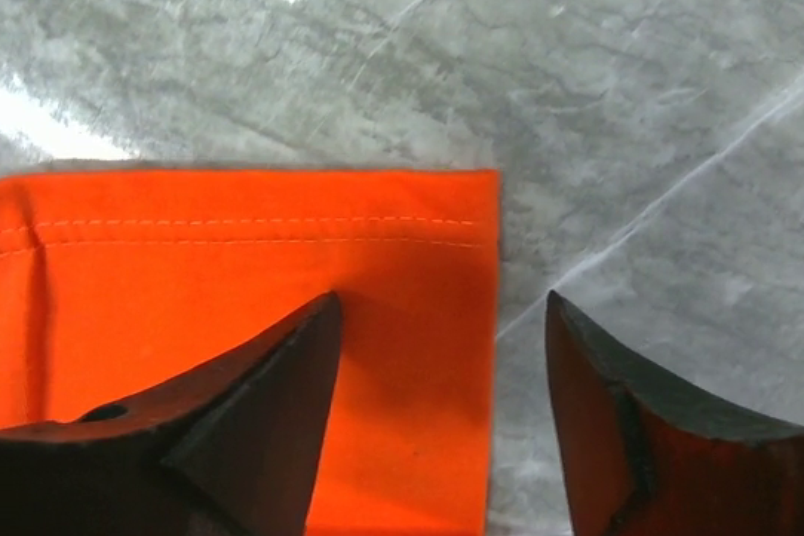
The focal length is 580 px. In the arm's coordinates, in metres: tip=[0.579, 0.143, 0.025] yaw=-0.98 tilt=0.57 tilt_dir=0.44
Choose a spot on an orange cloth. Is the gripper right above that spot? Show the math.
Orange cloth: at (117, 278)
Going straight down, the gripper lands at: (439, 302)
Error right in the image: about -0.080 m
Error up in the image: about 0.010 m
Image right, in the arm's axes = (cos(yaw), sin(yaw)) = (cos(-0.98), sin(-0.98)) = (0.557, -0.830)
Image up, in the arm's axes = (-sin(yaw), cos(yaw)) = (0.830, 0.557)
Move = error right * image right + error up * image up = -0.080 * (0.557, -0.830) + 0.010 * (0.830, 0.557) = (-0.036, 0.072) m
New position = tip + move = (0.579, 0.143) + (-0.036, 0.072) = (0.543, 0.215) m
Distance to move = sqrt((-0.036)^2 + 0.072^2) = 0.080 m
Lined up (within 0.02 m)? 0.080 >= 0.02, so no
